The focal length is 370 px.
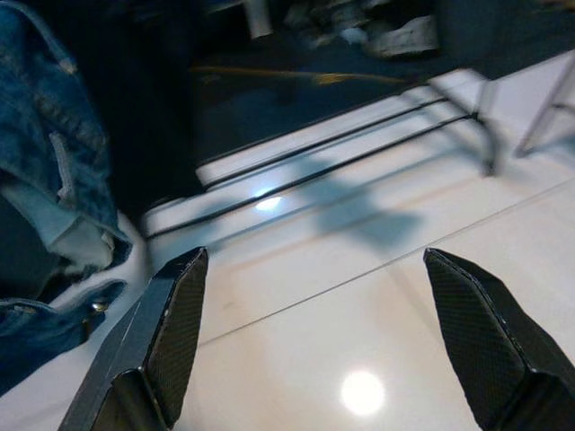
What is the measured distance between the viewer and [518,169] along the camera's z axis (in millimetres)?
924

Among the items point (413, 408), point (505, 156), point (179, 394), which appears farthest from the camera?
point (505, 156)

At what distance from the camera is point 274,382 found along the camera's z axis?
0.780 meters

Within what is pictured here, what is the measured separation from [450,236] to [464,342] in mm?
846

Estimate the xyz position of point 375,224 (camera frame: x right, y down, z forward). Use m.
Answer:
(0.227, 0.036, 0.934)

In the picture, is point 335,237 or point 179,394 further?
point 335,237

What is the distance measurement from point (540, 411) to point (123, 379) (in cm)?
7.9

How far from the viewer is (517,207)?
873 mm

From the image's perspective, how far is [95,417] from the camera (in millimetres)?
63

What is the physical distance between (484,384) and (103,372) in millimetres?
80

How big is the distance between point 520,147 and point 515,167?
0.248 feet

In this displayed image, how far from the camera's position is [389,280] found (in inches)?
33.03

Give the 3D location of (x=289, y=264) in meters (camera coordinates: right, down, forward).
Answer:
(0.006, 0.138, 0.928)

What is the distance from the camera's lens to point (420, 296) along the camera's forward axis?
2.631 ft

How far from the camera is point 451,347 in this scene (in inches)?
3.81

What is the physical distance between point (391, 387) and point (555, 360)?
0.739m

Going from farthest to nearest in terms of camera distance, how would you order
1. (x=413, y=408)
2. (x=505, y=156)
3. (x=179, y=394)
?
(x=505, y=156), (x=413, y=408), (x=179, y=394)

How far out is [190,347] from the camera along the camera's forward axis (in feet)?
0.297

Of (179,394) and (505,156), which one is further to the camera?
(505,156)

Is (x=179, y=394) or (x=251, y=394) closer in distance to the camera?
(x=179, y=394)

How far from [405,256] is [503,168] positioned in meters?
0.362

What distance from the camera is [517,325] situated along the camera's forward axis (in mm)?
76

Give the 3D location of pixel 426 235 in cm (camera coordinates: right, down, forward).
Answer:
(33.5, 6.2, 87.7)
